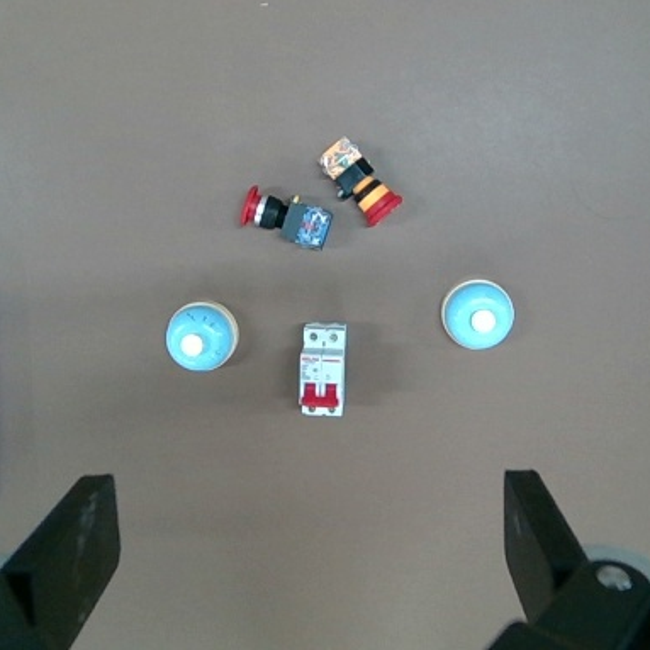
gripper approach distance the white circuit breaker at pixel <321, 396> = 0.372 metres.
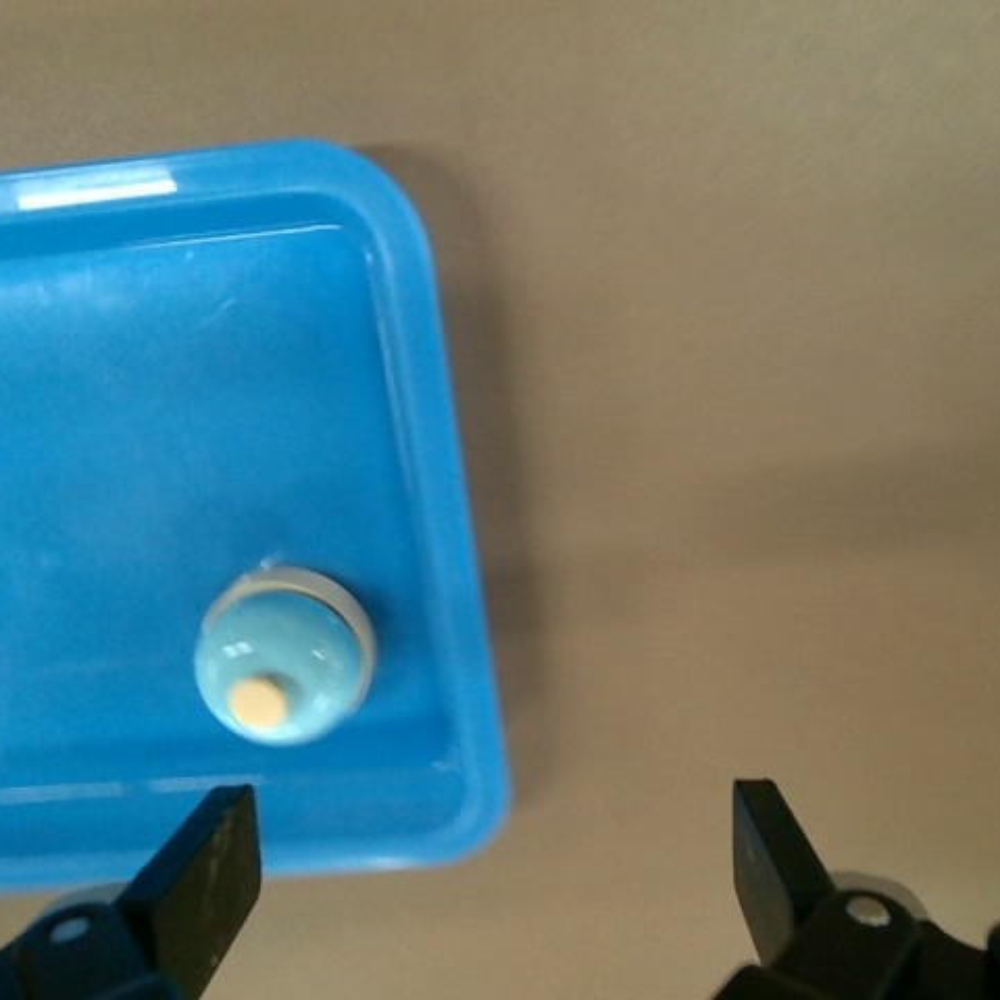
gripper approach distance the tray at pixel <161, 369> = 0.124 metres.
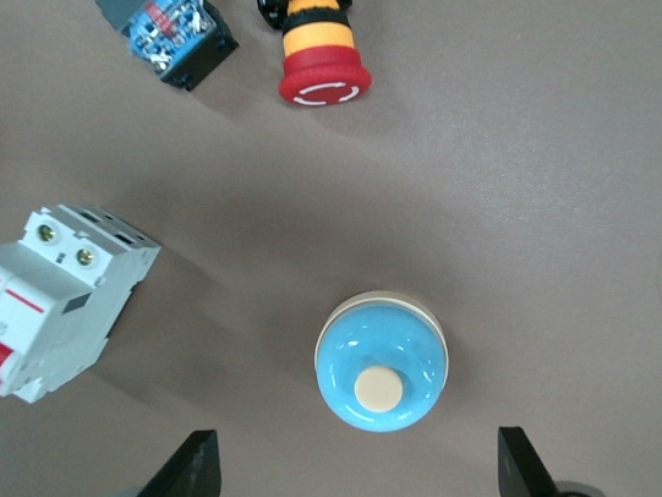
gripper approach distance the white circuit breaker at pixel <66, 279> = 0.025 metres.
